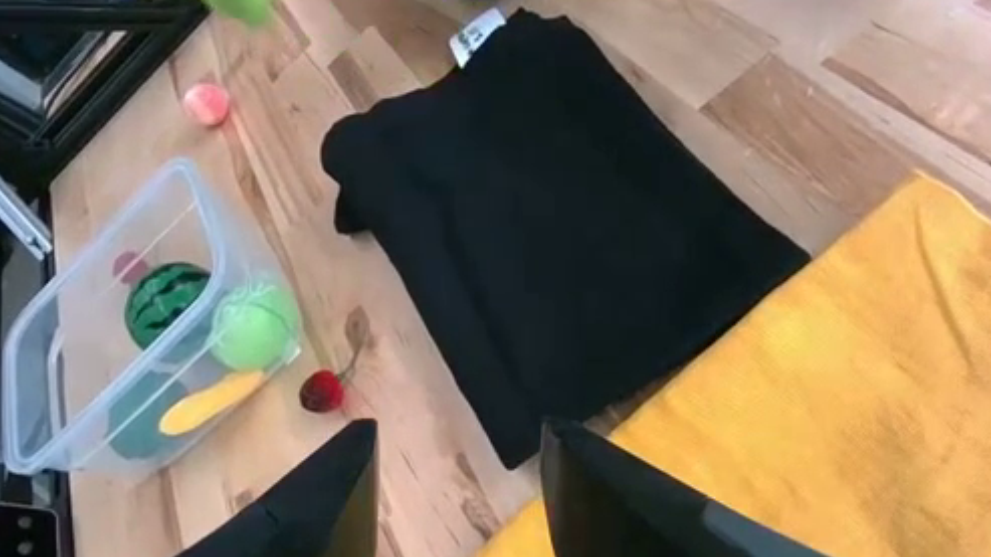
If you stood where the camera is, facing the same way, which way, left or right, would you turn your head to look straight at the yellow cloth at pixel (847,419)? right
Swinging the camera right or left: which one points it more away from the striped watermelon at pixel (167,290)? right
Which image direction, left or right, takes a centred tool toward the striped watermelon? left
